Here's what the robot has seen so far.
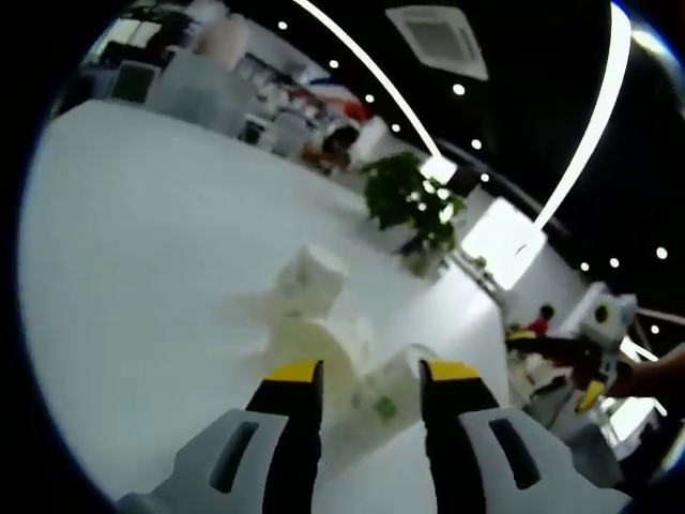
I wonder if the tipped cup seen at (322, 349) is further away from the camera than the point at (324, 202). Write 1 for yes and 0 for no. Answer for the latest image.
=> 0
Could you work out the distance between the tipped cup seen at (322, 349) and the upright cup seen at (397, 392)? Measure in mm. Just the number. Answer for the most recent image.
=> 59
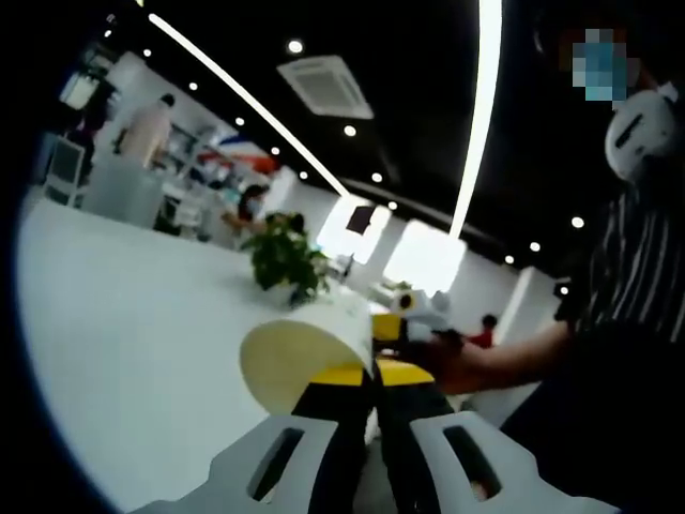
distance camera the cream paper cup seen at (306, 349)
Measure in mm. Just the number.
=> 99
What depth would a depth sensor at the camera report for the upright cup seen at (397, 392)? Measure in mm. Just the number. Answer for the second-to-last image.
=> 137
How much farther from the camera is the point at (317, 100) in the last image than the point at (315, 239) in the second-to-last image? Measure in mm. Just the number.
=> 1632
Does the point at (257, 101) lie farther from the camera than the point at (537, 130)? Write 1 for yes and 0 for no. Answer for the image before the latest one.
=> 1
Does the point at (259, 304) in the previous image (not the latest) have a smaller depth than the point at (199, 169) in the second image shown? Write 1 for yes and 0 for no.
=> 1
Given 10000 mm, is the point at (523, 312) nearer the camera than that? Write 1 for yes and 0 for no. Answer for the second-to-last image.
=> 1
